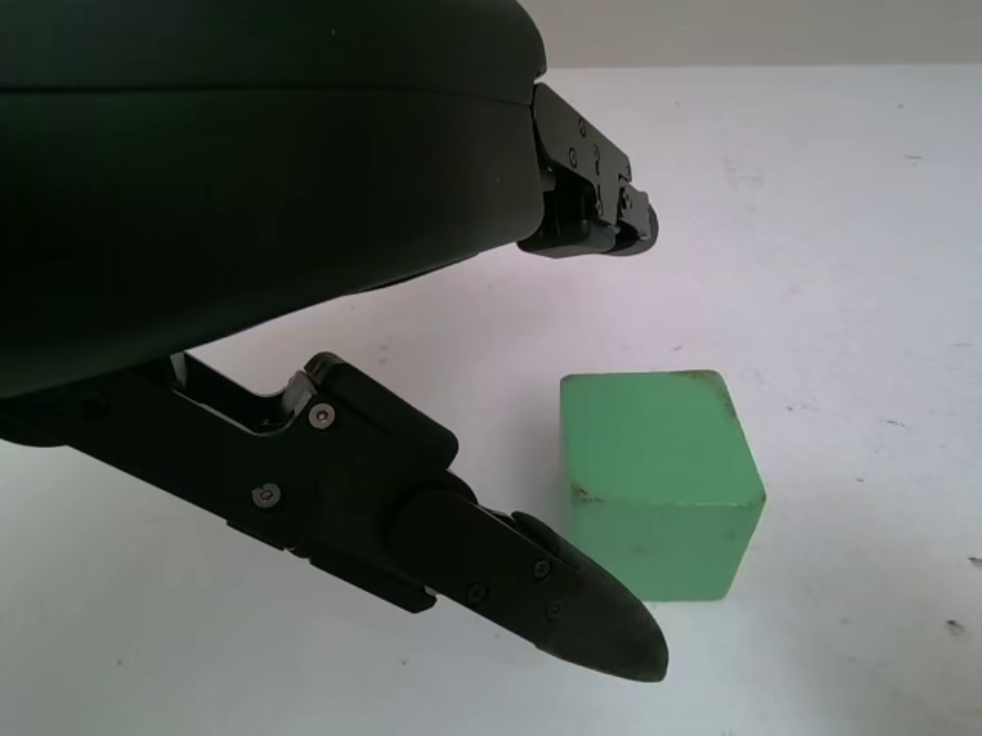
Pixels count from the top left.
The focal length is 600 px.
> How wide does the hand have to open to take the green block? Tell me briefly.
Somewhere near 4.4 cm.
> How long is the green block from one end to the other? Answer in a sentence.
It's 6.2 cm long.
